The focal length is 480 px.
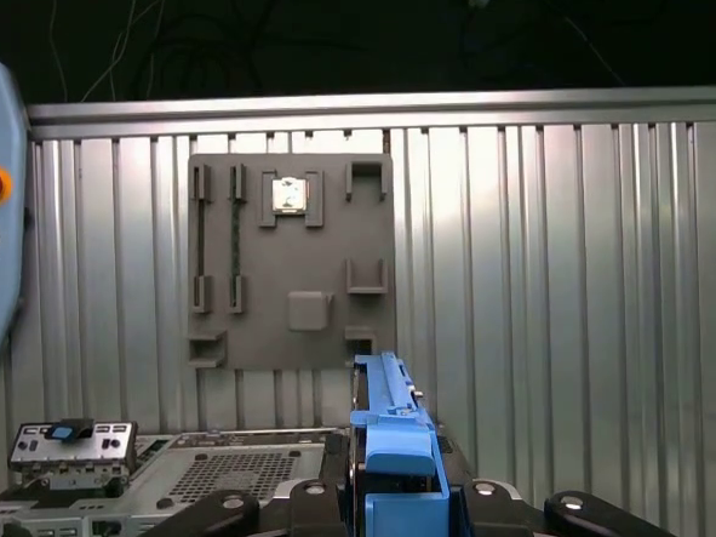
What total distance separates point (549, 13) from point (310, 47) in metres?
0.674

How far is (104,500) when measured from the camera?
1.121 feet

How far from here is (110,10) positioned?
4.356 ft

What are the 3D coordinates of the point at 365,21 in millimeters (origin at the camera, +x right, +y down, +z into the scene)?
(20, -685, 1323)

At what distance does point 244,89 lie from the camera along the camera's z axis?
1.324m

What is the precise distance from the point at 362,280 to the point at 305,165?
12.9cm

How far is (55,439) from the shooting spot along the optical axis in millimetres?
361

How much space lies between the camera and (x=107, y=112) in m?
0.491

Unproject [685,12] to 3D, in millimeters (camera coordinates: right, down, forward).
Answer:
(922, -721, 1337)

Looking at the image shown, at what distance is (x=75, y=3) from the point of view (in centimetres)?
133.0

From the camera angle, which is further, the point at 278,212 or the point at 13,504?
the point at 278,212

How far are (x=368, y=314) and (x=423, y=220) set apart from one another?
11.2 centimetres

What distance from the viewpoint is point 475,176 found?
0.496m

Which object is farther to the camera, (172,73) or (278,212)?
(172,73)

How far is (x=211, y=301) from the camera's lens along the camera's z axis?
47.7 centimetres

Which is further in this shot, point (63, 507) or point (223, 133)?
point (223, 133)

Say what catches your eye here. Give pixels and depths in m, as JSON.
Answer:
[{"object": "disk", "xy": [390, 449], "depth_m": 0.124}]

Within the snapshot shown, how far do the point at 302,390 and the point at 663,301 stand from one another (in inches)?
15.31
